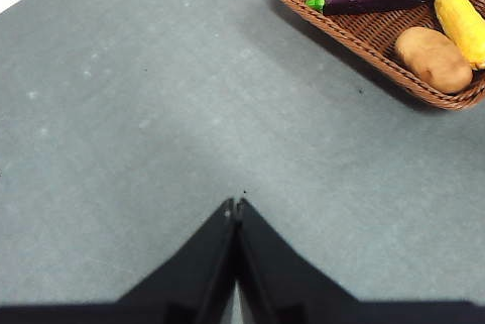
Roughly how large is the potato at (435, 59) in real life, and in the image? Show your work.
True span ≈ 9.4 cm
Endpoints: (403, 32), (466, 86)
Span in pixels = √((466 - 403)² + (86 - 32)²) = 83 px
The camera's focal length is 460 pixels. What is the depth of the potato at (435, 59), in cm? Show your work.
Distance from the camera = focal length · true span / span in pixels = 460 · 9.4 / 83 = 52.1 cm
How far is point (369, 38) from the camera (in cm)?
58.3
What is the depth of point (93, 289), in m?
0.49
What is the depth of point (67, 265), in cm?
51.4
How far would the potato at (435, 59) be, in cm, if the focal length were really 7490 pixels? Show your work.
Distance from the camera = focal length · true span / span in pixels = 7490 · 9.4 / 83 = 848.3 cm
